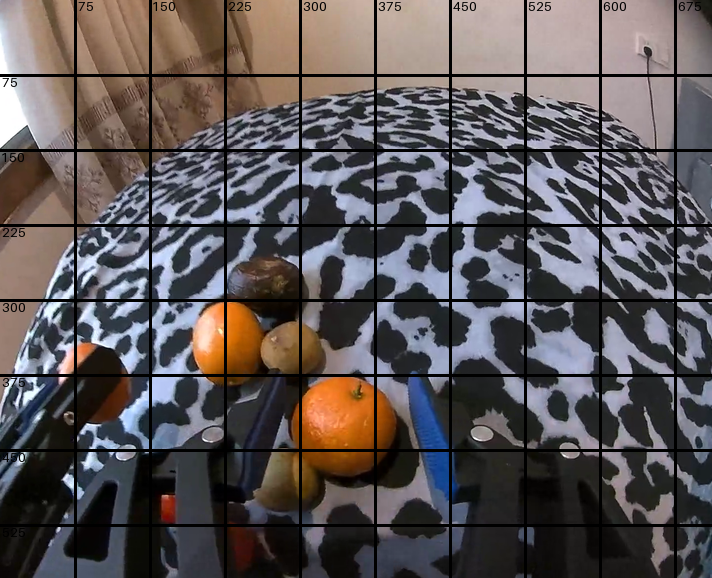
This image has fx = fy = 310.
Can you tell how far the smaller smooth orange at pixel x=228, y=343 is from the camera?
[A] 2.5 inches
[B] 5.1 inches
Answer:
B
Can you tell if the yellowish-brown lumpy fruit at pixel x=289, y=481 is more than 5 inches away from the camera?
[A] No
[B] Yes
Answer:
A
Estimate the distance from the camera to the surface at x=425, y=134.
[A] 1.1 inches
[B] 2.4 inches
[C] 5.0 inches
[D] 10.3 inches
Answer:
D
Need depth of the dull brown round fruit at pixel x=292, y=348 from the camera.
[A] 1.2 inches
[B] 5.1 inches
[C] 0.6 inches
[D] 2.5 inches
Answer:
B
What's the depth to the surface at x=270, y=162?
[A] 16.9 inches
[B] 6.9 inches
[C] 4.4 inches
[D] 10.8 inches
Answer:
D
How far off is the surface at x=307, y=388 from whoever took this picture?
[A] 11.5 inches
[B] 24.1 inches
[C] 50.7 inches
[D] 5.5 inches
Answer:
D
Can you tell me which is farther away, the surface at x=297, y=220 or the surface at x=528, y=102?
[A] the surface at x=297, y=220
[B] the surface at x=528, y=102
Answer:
B
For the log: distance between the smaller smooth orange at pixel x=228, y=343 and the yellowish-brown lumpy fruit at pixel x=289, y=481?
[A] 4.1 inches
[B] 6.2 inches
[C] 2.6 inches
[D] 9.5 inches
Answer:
C
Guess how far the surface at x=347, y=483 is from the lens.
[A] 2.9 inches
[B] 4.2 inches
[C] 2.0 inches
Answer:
B
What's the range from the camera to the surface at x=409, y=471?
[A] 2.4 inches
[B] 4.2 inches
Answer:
B
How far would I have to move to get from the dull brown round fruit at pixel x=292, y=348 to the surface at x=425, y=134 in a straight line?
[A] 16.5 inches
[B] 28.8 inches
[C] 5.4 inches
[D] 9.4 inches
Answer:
D
